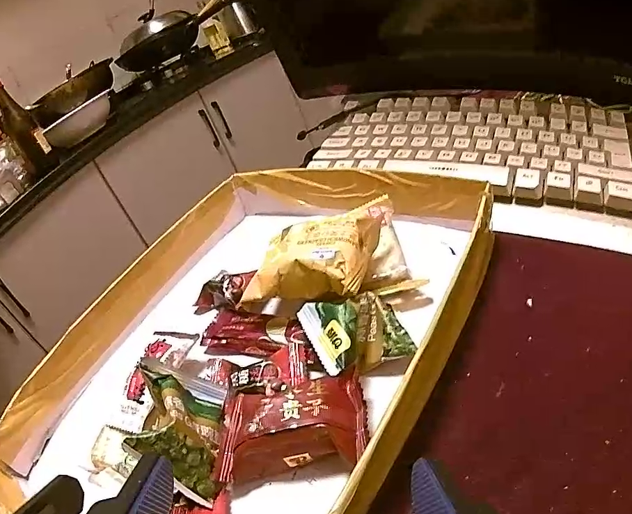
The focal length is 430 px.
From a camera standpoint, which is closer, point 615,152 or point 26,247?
point 615,152

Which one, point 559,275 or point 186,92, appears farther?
point 186,92

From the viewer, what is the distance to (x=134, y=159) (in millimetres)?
1031

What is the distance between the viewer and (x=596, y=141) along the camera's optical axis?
28.9 centimetres

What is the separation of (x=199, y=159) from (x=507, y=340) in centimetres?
112.7

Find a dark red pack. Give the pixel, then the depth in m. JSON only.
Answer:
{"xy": [298, 425], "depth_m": 0.169}

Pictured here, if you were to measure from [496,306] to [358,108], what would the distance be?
0.274 meters

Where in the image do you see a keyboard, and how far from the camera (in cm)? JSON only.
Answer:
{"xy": [520, 153], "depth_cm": 31.0}

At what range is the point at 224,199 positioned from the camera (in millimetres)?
378

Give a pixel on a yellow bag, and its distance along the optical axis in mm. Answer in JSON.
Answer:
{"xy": [319, 257], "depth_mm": 226}

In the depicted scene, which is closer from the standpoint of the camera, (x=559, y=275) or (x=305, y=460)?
(x=305, y=460)

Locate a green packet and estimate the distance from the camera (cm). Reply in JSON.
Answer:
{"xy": [181, 438], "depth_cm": 16.8}

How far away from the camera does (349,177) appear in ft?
1.084

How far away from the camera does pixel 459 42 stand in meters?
0.361

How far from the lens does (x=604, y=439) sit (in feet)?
0.492

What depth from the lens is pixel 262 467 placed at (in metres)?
0.175

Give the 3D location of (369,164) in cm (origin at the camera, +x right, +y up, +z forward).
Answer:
(4.6, 8.0, 36.1)

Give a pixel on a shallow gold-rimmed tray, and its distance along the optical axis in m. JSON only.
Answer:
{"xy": [452, 313], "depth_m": 0.199}

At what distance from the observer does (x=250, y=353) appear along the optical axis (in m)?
0.251

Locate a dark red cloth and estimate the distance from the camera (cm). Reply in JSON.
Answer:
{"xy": [626, 391], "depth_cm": 16.4}

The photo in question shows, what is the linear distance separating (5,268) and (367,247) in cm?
89.3

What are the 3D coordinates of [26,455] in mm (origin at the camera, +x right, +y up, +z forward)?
(-199, -126, 221)

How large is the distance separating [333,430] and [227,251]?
223 millimetres
